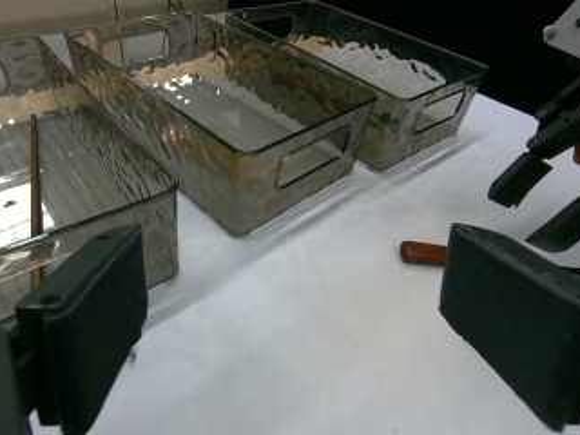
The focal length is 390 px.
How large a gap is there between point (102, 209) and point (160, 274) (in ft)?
0.29

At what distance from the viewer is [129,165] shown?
0.870ft

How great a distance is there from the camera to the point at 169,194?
0.21 metres

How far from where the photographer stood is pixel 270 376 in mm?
218

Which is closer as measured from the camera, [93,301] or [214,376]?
[93,301]

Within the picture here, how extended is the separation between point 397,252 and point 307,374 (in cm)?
12.7

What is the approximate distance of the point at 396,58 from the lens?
1.592 feet

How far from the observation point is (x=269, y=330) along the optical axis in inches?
9.41

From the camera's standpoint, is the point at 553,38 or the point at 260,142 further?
the point at 260,142

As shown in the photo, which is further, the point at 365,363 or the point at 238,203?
the point at 238,203

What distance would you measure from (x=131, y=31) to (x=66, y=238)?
310 millimetres

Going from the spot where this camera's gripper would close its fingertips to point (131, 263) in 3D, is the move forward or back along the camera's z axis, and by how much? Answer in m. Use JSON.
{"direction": "back", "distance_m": 0.026}

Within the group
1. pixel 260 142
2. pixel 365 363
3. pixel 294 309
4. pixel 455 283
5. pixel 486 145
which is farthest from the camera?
pixel 486 145

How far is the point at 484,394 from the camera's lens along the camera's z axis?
0.753 ft

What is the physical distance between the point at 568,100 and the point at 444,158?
15.0 centimetres

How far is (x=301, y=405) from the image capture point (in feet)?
0.69

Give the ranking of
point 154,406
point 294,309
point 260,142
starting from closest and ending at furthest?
point 154,406, point 294,309, point 260,142

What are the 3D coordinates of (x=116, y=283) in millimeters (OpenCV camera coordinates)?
(-36, 14, 79)

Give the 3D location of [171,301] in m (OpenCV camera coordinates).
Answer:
(-0.075, 0.053, 0.244)

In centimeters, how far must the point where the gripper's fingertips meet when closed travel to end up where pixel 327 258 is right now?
18.2

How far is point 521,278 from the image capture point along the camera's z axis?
0.245 ft

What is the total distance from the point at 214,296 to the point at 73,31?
299 millimetres

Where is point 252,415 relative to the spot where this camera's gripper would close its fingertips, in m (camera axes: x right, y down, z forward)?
(-0.022, 0.096, 0.088)

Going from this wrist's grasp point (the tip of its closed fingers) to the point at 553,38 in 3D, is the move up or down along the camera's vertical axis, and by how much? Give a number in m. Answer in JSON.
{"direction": "up", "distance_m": 0.110}

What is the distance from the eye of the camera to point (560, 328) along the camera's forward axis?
67 mm

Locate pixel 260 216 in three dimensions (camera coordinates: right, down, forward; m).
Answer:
(-0.023, -0.001, 0.295)

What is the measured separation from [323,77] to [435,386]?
266 mm
